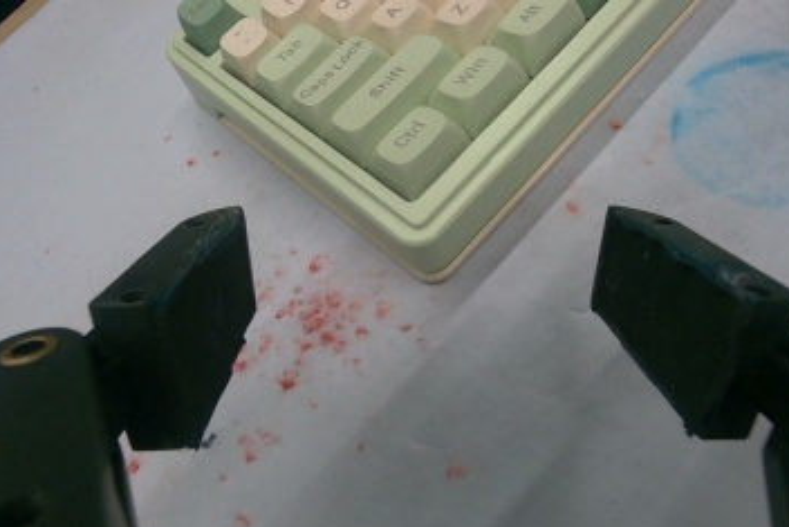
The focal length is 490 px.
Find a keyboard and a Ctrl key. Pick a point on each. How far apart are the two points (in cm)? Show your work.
Keyboard: pixel (413, 104), depth ~ 13.1 cm
Ctrl key: pixel (427, 140), depth ~ 12.0 cm
Offset across the image ~ 1.3 cm
Depth offset = 13.1 - 12.0 = 1.1 cm
Total distance = sqrt(offset across the image**2 + depth offset**2) = sqrt(1.3**2 + 1.1**2) = 1.7 cm
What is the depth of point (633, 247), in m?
0.089
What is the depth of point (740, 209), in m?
0.117
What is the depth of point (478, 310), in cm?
12.8
